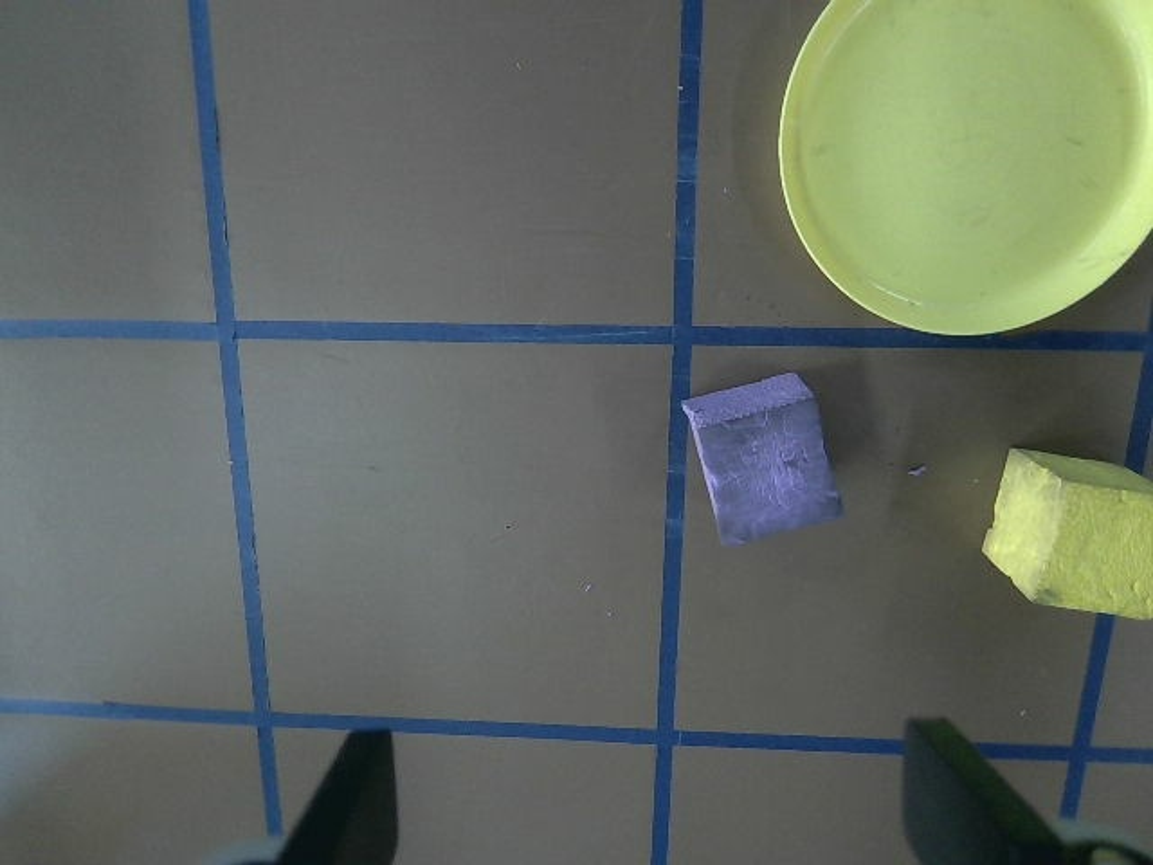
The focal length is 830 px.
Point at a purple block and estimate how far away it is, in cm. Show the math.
Position in the image: (762, 462)
Edges: (744, 384), (785, 530)
Apparent span = sqrt((785 - 744)^2 + (530 - 384)^2) = 152 px
Real span ≈ 7.7 cm
Depth = focal length * real span / apparent span = 830 * 7.7 / 152 = 42.0 cm
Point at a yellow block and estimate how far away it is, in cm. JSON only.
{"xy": [1076, 534], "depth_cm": 38.5}
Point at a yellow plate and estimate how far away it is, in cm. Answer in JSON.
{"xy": [973, 155], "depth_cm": 40.0}
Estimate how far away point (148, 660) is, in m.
0.508
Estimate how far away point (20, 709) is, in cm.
52.4
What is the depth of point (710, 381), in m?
0.441
